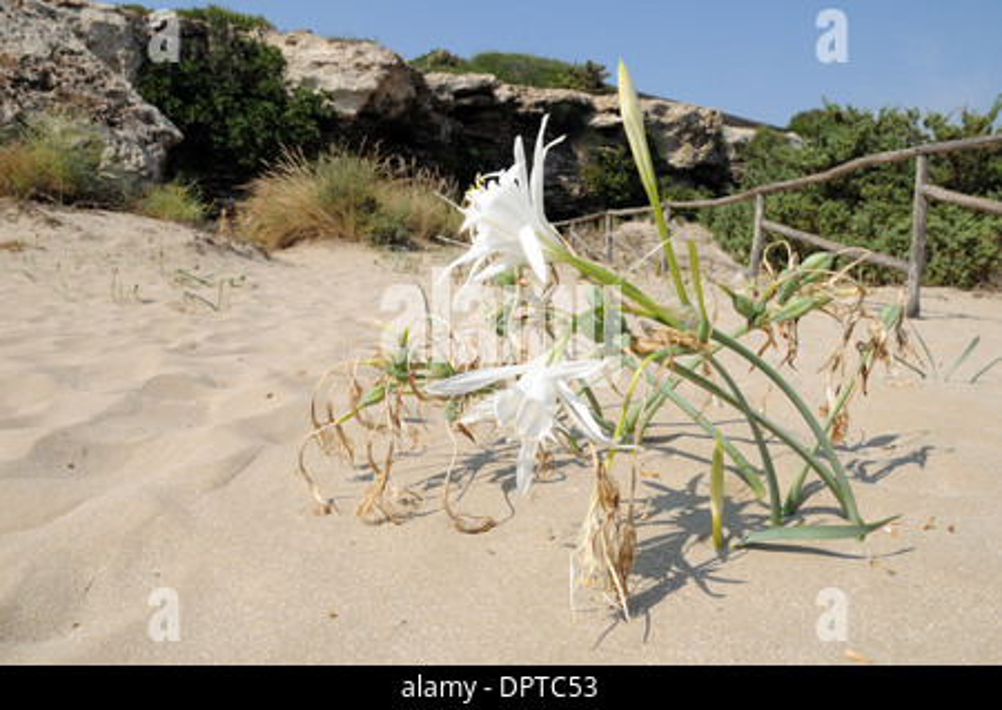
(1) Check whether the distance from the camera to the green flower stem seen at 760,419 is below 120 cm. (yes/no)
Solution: Yes.
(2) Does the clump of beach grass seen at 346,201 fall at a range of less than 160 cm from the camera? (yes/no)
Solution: No.
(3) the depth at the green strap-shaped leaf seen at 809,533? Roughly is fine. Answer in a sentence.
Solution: By my estimate, the green strap-shaped leaf seen at 809,533 is 61 cm from the camera.
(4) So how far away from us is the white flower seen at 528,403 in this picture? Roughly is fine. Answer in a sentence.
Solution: From where the picture was taken, the white flower seen at 528,403 is about 51 cm away.
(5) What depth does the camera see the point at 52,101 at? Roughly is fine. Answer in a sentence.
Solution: The distance from the camera to the point at 52,101 is 342 cm.
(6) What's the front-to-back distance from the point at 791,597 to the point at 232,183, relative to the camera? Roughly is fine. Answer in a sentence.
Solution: From the viewpoint, the point at 232,183 is farther than the point at 791,597 by approximately 470 cm.
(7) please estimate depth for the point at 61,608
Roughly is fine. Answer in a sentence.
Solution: In camera coordinates, the point at 61,608 has a depth of 64 cm.
